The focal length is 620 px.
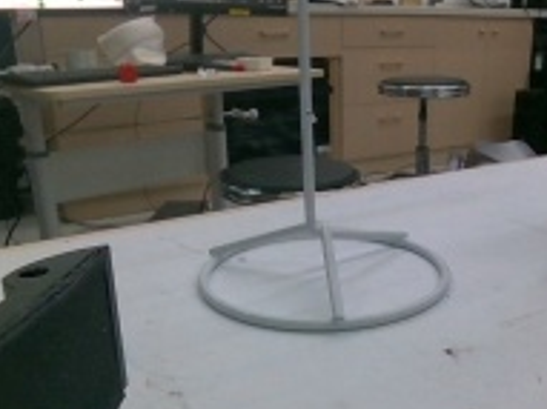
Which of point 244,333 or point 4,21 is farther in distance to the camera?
point 4,21

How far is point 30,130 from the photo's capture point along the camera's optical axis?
1735mm

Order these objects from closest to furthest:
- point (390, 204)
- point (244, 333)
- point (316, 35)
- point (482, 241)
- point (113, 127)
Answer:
1. point (244, 333)
2. point (482, 241)
3. point (390, 204)
4. point (113, 127)
5. point (316, 35)

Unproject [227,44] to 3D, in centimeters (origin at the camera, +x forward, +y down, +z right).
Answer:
(266.0, -66.0, -17.7)

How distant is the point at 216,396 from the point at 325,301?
9.3 centimetres

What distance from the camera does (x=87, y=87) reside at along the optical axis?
1432mm

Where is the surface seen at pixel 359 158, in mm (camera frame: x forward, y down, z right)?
(3168, -232, 447)

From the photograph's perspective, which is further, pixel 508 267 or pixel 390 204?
pixel 390 204

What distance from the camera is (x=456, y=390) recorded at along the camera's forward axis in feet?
0.758

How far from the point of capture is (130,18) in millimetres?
1936

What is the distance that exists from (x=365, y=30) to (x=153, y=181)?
4.814 ft

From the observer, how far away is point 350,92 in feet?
10.018

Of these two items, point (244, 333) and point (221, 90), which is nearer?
point (244, 333)

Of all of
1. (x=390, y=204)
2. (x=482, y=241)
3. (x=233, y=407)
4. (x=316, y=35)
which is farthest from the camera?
(x=316, y=35)

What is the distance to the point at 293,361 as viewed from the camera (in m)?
0.261

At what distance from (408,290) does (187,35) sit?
1.957 m

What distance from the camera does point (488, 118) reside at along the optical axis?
11.333ft

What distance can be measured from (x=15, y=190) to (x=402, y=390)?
2671 millimetres

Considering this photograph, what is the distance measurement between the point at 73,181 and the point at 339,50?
1545 millimetres

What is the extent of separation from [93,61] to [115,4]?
0.178 m

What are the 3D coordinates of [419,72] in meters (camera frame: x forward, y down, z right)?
(3.195, -0.682, 0.764)

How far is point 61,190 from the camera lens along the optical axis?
6.175 ft

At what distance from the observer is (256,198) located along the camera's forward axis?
4.289 feet
